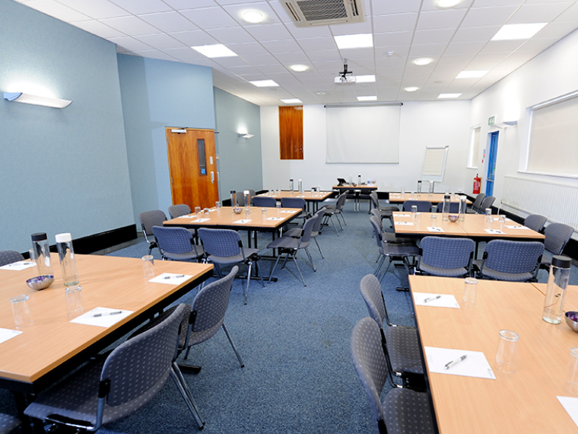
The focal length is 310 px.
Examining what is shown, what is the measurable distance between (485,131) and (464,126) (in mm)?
1819

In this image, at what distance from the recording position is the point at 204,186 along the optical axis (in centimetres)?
778

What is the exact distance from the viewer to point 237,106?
1047 centimetres

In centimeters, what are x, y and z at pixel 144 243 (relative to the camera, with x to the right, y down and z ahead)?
(-268, 50, 625)

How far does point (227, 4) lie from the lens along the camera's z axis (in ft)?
13.8

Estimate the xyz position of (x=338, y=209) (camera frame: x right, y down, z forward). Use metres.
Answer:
(1.09, -0.17, 6.61)

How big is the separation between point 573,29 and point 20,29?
25.6 feet

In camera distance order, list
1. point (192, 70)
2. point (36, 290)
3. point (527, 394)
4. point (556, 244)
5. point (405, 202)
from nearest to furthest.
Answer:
point (527, 394), point (36, 290), point (556, 244), point (405, 202), point (192, 70)

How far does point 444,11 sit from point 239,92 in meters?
6.96

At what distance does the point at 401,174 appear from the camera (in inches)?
430

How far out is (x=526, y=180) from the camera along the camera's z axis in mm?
5748

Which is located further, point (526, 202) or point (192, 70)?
point (192, 70)

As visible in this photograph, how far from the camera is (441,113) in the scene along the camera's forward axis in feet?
33.4

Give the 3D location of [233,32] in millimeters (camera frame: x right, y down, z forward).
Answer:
(-835, -2920, 5098)

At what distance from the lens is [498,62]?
19.7 ft

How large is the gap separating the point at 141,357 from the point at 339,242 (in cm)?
482

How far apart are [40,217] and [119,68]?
3.36 meters

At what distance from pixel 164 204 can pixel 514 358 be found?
6981 millimetres

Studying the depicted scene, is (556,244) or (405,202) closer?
(556,244)

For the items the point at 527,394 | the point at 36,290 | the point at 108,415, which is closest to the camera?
the point at 527,394

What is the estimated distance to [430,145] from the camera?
10.4 m

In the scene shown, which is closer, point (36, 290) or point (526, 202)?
point (36, 290)

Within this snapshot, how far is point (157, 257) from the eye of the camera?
5.17m
